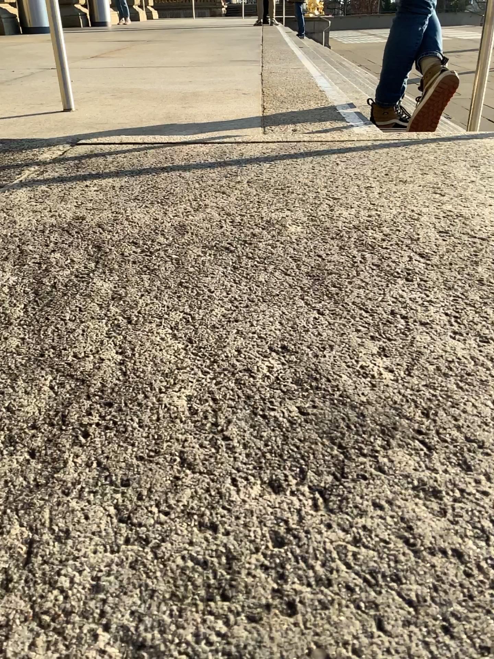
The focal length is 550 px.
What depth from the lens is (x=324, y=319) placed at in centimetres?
57

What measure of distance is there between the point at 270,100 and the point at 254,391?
2.04m

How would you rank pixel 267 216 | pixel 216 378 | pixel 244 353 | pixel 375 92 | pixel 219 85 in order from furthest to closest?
1. pixel 219 85
2. pixel 375 92
3. pixel 267 216
4. pixel 244 353
5. pixel 216 378

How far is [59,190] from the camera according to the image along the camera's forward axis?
3.30 ft

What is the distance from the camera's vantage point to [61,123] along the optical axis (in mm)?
1820

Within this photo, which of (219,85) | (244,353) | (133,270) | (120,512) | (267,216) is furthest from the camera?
(219,85)

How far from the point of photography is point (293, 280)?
65 centimetres

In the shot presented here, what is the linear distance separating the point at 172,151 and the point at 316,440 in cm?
106

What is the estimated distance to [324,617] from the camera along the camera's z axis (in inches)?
12.2

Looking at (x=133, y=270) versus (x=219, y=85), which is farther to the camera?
(x=219, y=85)

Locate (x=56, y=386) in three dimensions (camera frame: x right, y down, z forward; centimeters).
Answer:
(-17, 6, 49)

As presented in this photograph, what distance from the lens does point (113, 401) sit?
0.47 meters

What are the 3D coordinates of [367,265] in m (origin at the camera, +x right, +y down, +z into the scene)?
(0.15, -0.07, 0.68)

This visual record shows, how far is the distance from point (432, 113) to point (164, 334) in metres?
1.67

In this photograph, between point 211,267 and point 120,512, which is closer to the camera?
point 120,512

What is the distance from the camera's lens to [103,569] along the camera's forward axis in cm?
34

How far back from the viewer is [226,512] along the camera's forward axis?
369 millimetres

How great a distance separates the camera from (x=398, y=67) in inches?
79.2

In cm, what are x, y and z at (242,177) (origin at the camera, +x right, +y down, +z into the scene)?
(-1, -28, 105)

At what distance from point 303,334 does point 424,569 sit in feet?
0.87

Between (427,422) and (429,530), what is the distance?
4.1 inches

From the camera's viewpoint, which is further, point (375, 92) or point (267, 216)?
point (375, 92)

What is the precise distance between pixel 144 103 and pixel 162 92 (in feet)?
0.97
